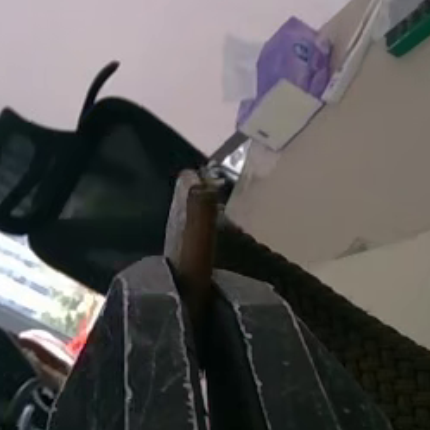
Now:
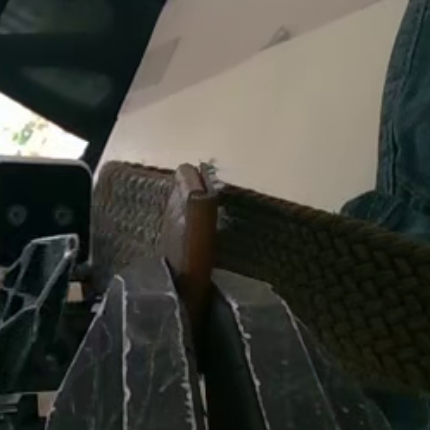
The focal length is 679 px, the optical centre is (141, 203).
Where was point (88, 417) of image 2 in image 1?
on the gripper
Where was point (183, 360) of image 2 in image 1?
on the gripper
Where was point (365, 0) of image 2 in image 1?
out of view
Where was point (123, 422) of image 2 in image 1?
on the gripper
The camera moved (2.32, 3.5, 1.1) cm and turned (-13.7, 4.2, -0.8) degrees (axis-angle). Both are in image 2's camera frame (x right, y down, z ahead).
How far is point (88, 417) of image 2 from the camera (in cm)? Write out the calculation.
In image 1: it moves with the camera, so can't triangulate
Depth by eye ≈ 6.4 cm
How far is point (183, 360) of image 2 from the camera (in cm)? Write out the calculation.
In image 1: it moves with the camera, so can't triangulate
Depth by eye ≈ 6.9 cm
